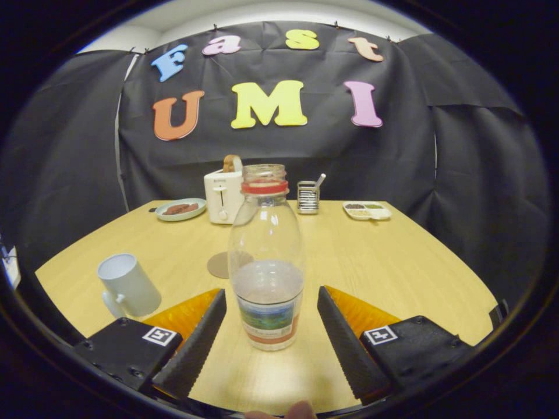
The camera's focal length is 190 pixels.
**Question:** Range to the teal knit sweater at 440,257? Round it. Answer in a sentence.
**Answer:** I'd need a view that shows the teal knit sweater, and this one doesn't.

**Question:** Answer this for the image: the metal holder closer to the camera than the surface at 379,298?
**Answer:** no

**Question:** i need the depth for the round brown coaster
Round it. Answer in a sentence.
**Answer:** I'd estimate 35 centimeters.

